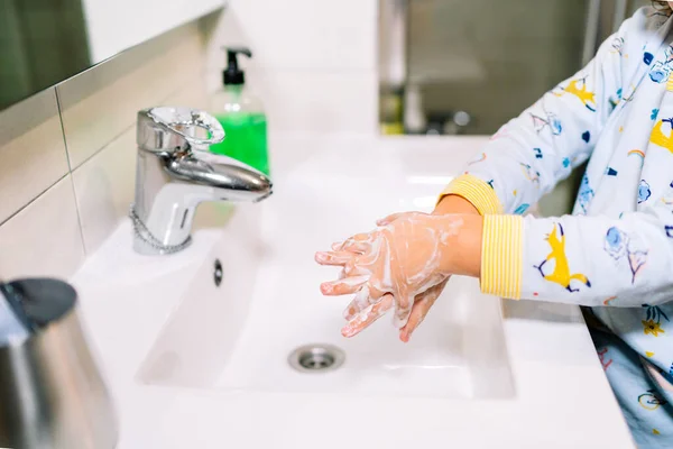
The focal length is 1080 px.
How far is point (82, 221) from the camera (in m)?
1.12
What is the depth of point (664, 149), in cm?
104.7
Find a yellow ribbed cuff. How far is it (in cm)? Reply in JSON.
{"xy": [503, 256], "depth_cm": 96.4}
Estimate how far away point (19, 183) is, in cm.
101.9
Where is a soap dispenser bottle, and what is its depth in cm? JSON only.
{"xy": [240, 117], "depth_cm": 133.1}
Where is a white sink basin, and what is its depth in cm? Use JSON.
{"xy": [302, 315], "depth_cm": 127.1}
